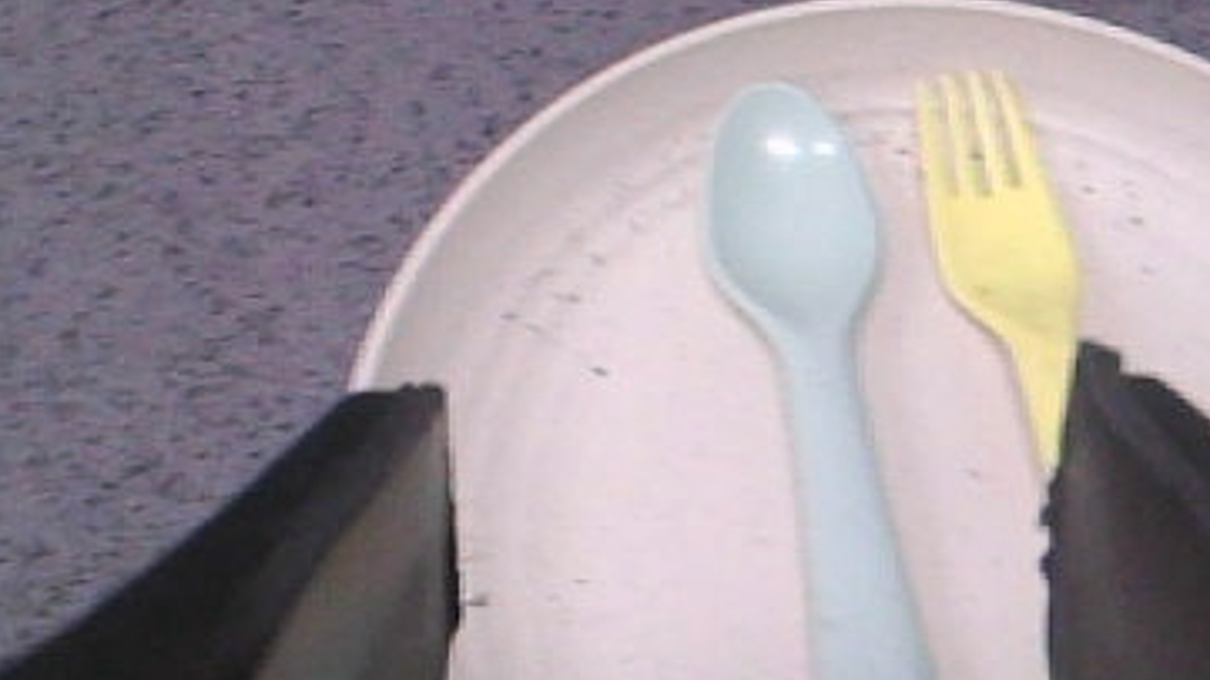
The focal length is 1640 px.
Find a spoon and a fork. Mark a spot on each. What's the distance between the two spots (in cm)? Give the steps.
Spoon: pixel (789, 219), depth ≈ 31.0 cm
Fork: pixel (1003, 252), depth ≈ 31.1 cm
Gap across the image ≈ 4.1 cm
Depth gap = 31.1 − 31.0 = 0.1 cm
Distance = √(gap across the image² + depth gap²) = √(4.1² + 0.1²) = 4.1 cm
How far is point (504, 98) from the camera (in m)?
0.34
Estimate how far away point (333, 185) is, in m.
0.33
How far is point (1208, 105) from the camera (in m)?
0.32
